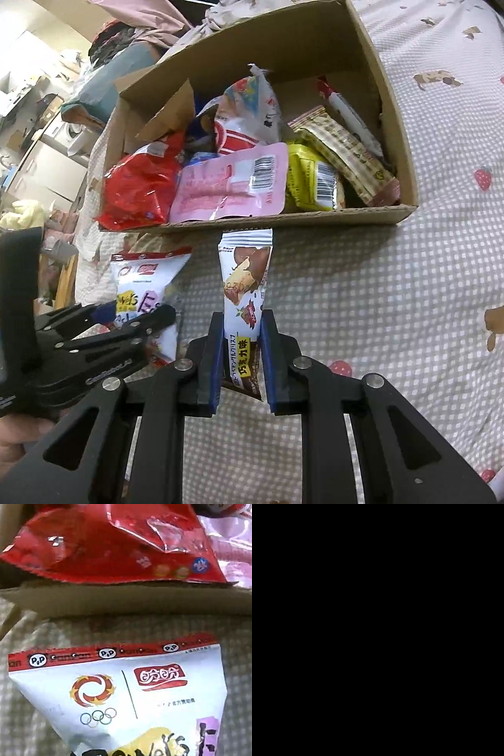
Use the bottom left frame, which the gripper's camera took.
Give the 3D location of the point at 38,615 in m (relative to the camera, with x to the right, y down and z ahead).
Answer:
(-0.067, -0.013, 0.184)

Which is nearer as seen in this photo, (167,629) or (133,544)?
(133,544)

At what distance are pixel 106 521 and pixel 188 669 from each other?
0.228ft

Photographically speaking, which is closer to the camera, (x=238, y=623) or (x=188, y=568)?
(x=188, y=568)

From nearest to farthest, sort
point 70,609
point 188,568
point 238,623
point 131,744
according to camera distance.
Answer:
point 131,744 → point 188,568 → point 70,609 → point 238,623

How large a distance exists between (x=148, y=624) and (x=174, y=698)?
0.304ft

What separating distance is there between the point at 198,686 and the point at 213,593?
1.74 inches

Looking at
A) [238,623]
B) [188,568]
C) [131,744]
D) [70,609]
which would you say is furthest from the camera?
[238,623]

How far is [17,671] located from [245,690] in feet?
0.469

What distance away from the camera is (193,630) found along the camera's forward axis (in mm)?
175

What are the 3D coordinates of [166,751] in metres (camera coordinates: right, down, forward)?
(0.014, 0.042, 0.079)

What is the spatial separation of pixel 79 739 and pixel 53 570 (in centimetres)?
6.7

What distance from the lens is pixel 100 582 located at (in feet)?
0.330

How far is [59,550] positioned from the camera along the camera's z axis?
0.096 meters

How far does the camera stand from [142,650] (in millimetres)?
106

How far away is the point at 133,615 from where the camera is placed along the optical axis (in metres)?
0.178

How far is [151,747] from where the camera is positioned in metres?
0.080

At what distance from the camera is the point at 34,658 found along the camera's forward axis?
0.100 metres

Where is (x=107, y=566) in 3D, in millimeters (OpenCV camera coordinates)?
(-7, -25, 98)

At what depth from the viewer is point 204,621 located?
7.00 inches

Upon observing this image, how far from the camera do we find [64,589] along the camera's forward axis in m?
0.109

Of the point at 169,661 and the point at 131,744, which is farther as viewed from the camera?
the point at 169,661

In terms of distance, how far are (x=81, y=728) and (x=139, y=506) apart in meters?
0.092
